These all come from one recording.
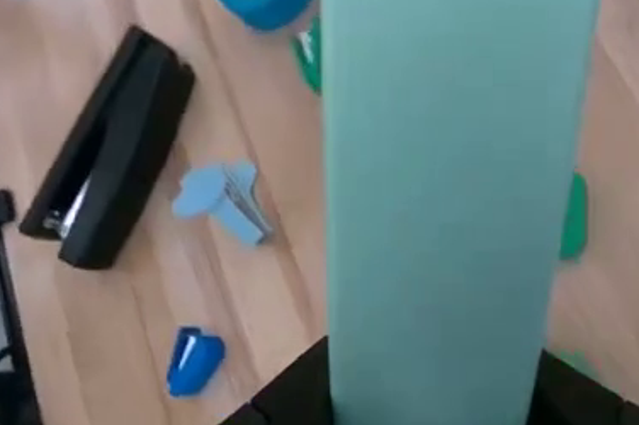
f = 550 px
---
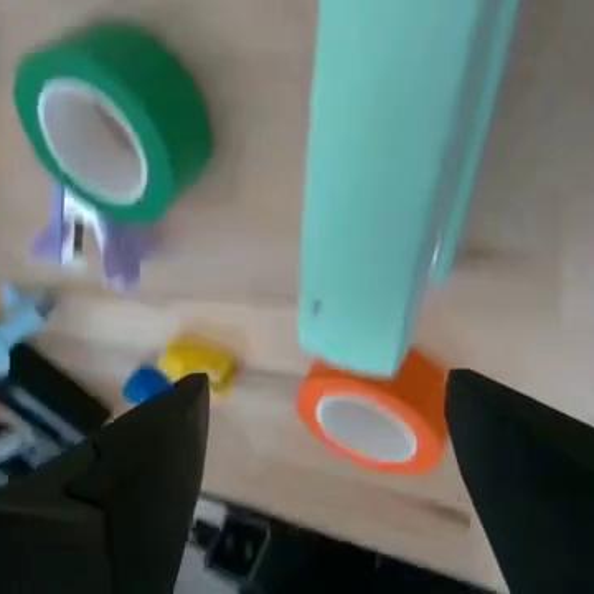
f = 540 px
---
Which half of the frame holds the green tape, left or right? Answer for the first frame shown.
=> right
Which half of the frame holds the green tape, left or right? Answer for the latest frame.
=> left
